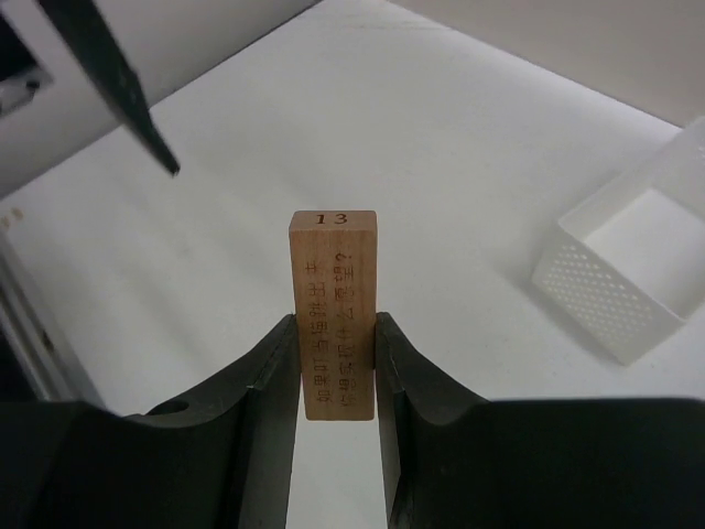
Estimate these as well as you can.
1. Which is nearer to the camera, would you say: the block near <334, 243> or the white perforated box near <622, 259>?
It's the block.
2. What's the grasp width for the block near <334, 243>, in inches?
Looks like 0.9 inches.
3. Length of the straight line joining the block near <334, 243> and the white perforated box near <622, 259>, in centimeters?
That's roughly 42.9 centimeters.
